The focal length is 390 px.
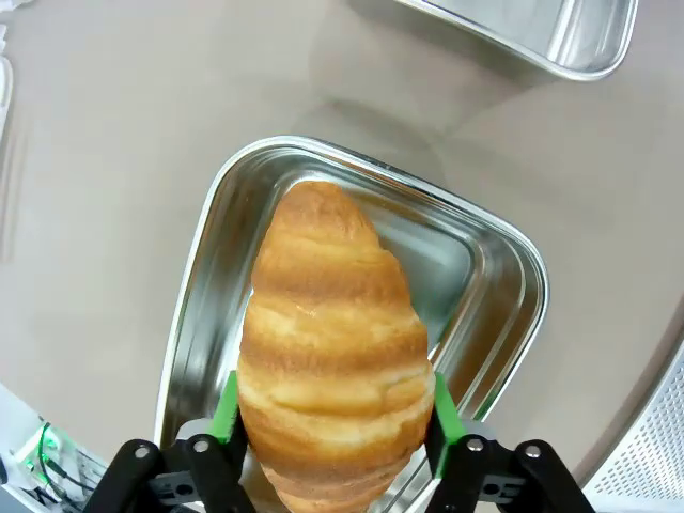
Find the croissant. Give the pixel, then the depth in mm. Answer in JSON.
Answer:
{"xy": [333, 321], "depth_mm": 98}

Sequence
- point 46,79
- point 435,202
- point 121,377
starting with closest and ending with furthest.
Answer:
1. point 435,202
2. point 46,79
3. point 121,377

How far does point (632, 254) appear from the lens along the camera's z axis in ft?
0.549

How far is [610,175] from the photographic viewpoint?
158 mm

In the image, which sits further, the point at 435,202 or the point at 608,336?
the point at 608,336

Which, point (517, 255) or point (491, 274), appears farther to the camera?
point (491, 274)

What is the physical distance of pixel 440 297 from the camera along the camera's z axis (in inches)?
7.12

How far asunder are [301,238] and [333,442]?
0.056 m

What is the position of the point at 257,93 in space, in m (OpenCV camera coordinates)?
(-0.041, -0.080, 0.167)

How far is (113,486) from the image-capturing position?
72mm

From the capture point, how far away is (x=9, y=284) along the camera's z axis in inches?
8.62

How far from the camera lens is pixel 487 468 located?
0.086m

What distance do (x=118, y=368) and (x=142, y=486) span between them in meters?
0.177

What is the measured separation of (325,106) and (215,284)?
93 millimetres

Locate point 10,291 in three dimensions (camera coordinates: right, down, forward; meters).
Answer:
(-0.260, 0.021, 0.220)

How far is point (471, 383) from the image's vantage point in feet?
0.509

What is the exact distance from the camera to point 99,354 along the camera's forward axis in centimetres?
22.2

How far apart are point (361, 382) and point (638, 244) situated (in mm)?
173
